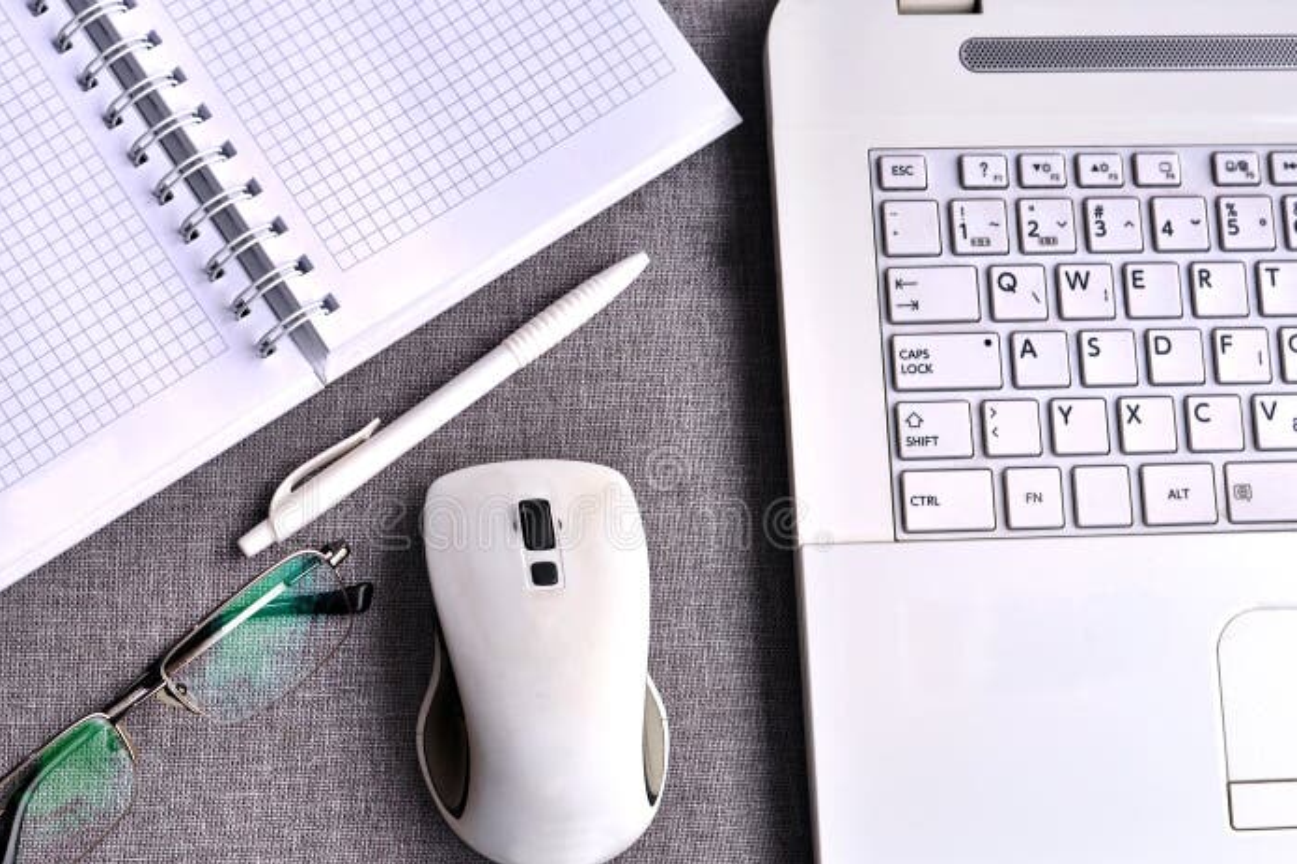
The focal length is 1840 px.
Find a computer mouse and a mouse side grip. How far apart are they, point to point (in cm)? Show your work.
Computer mouse: pixel (540, 667), depth ≈ 47.7 cm
Mouse side grip: pixel (446, 739), depth ≈ 50.3 cm
Offset across the image ≈ 3.4 cm
Depth offset = 50.3 - 47.7 = 2.6 cm
Straight-line distance = √(offset across the image² + depth offset²) = √(3.4² + 2.6²) = 4.3 cm
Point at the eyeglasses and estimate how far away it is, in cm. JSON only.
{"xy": [103, 749], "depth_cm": 51.0}
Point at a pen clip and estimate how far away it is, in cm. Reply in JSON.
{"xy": [318, 467], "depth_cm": 52.4}
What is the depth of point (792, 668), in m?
0.52
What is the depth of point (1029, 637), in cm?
50.5
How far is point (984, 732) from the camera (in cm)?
50.0
